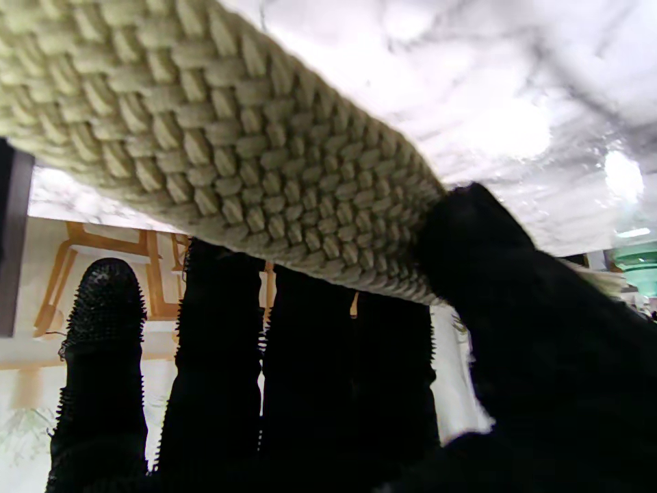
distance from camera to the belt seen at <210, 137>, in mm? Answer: That's 61mm.
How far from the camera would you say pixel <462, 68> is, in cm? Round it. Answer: Its depth is about 23cm.
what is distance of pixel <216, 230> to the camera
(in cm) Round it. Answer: Close to 7cm.
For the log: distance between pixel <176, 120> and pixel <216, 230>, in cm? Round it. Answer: 2cm or so.
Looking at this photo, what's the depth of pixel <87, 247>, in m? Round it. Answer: That's 0.55m.
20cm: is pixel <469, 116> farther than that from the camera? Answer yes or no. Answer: Yes
